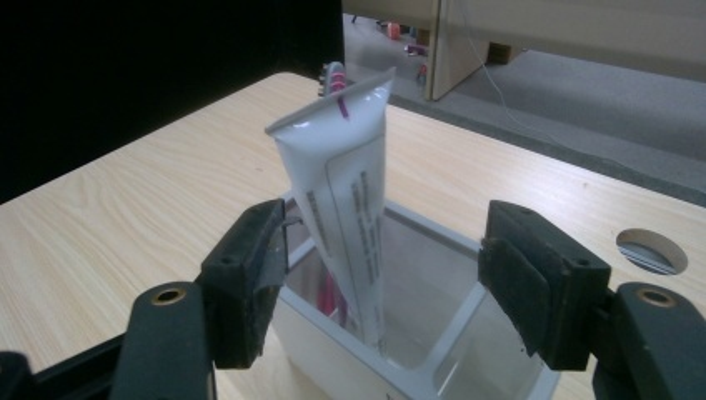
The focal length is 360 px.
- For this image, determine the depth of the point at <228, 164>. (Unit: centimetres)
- 42.0 centimetres.
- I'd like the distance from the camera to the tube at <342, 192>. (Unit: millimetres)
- 120 millimetres.
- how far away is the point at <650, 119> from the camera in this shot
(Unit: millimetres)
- 1558 millimetres.
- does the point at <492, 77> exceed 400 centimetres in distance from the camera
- No.
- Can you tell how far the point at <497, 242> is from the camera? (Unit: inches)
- 3.7 inches.
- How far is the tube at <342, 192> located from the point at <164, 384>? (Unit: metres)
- 0.081 metres.
